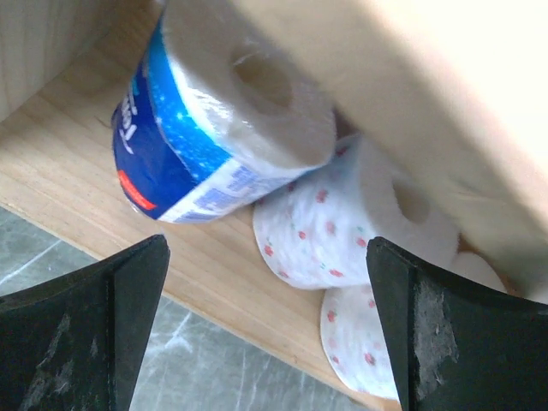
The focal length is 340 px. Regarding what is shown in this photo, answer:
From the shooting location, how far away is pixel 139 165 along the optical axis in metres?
0.190

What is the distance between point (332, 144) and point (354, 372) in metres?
0.187

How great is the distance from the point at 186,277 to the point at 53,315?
16.7cm

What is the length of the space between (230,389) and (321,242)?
6.91 inches

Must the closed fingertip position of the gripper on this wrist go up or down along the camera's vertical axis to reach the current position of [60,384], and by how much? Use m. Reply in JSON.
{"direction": "down", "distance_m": 0.024}

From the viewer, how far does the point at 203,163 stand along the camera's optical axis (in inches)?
6.42

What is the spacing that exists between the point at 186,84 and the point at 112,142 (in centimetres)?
9.9

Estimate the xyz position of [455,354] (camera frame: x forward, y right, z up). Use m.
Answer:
(0.080, 0.042, -0.036)

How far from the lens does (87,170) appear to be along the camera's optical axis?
214 mm

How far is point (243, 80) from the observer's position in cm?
16.6

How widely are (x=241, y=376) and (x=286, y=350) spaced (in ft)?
0.230

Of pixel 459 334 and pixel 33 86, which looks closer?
pixel 459 334

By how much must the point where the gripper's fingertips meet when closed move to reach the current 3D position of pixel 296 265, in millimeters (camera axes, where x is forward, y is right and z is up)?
(102, 15, -29)

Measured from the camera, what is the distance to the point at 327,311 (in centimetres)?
28.5

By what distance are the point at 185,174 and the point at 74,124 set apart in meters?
0.101

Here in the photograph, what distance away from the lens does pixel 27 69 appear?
0.178 m

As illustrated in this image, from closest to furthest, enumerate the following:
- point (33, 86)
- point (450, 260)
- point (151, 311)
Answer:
1. point (151, 311)
2. point (33, 86)
3. point (450, 260)

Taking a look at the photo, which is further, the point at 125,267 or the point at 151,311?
the point at 151,311

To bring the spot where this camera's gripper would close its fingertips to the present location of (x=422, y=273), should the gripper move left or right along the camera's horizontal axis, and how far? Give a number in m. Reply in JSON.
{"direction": "right", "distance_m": 0.045}

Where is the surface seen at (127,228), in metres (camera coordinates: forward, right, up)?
(0.219, -0.100, -0.016)

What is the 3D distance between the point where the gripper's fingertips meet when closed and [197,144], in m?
0.057

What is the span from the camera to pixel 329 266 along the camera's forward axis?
9.03 inches

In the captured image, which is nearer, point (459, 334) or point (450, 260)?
point (459, 334)

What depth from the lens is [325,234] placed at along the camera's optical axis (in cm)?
21.4

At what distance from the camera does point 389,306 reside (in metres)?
0.124

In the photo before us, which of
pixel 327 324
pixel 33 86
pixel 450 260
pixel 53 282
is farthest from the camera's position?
pixel 327 324

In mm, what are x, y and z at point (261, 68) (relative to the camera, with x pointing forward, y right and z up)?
(173, -10, 70)
